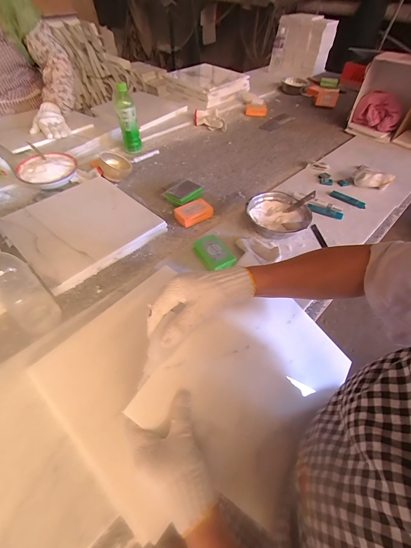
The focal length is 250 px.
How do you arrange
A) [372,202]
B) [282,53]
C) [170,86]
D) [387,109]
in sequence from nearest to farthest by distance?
[372,202] → [387,109] → [170,86] → [282,53]

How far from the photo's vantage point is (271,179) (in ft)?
2.78

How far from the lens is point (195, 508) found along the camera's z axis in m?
0.26

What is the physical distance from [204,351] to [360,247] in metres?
0.27

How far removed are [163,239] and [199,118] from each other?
72.9 centimetres

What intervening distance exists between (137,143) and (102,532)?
968 mm

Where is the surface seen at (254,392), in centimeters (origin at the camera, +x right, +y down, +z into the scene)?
(7.5, 18.2, 38.7)

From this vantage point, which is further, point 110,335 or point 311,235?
point 311,235

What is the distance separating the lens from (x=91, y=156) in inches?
35.15

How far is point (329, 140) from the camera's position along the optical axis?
1040 mm

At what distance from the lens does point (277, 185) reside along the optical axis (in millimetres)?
848

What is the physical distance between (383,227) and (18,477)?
3.057ft

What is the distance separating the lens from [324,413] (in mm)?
287

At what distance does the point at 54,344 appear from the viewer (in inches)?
17.39

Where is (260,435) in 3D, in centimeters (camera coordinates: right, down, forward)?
(8.1, 24.0, 37.4)

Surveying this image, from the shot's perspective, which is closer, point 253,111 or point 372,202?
point 372,202

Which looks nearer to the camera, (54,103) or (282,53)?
(54,103)

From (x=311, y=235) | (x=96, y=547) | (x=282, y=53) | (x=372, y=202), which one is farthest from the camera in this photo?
(x=282, y=53)

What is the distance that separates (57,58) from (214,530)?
4.373 feet

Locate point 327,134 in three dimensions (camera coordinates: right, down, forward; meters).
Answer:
(0.519, -0.589, 1.071)

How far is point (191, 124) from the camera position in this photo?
1.07 metres

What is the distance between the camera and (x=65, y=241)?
0.59 meters

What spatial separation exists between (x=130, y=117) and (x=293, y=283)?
791mm
